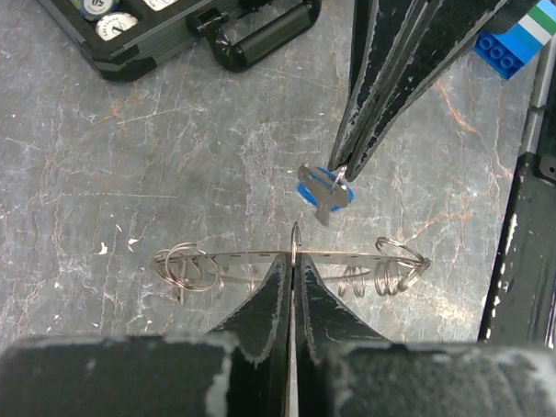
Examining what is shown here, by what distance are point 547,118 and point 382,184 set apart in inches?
8.46

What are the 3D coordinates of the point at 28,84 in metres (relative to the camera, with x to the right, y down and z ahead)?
(-0.237, -0.118, 0.390)

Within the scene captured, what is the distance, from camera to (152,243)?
360 mm

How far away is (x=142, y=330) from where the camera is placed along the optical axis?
0.340m

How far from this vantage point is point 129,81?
37.4 cm

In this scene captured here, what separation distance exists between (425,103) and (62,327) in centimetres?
41.2

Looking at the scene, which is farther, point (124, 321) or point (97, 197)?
point (97, 197)

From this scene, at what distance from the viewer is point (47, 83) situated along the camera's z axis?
0.392 metres

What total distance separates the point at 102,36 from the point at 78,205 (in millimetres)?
154

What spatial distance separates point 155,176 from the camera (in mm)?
377

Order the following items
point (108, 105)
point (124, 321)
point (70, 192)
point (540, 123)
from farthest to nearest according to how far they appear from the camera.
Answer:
point (540, 123) > point (108, 105) > point (70, 192) > point (124, 321)

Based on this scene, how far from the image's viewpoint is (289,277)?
4.69 inches

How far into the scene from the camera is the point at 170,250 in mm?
360

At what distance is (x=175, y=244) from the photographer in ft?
1.187

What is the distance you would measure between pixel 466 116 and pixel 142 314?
0.385 m

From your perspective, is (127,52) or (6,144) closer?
(127,52)

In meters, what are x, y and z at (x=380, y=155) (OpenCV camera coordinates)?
(0.105, -0.054, 0.405)

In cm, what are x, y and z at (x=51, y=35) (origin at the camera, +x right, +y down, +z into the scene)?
(-22.5, -17.2, 40.5)

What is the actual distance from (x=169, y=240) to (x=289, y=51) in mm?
234

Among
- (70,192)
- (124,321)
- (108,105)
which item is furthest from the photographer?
(108,105)

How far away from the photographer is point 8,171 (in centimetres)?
36.6

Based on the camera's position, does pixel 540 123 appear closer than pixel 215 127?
No

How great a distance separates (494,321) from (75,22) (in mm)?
466
